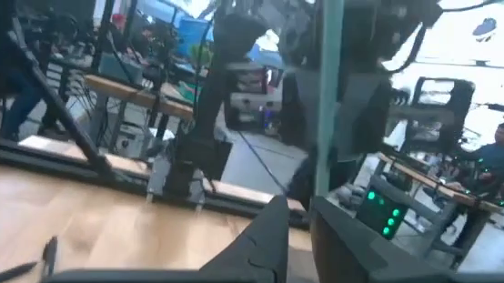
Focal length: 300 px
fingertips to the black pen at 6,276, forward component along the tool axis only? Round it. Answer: 0.18 m
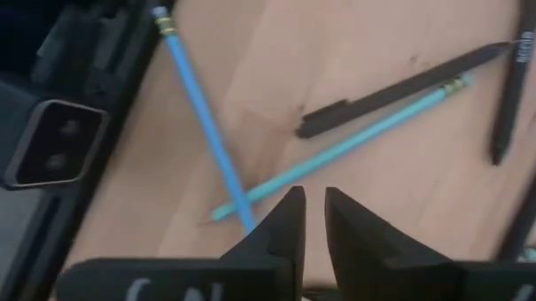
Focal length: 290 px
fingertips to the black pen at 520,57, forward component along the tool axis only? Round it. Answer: 0.09 m
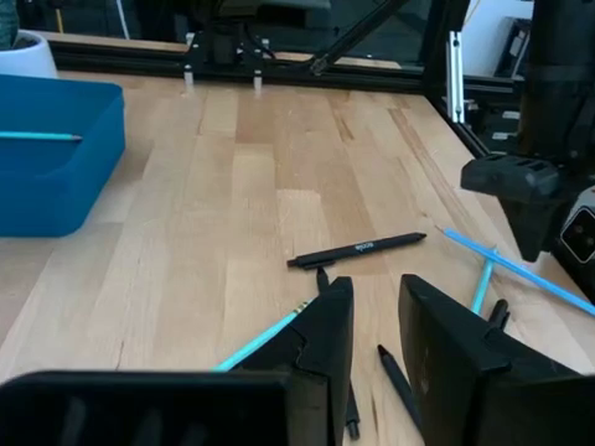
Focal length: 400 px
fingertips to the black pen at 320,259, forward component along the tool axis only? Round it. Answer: 0.23 m
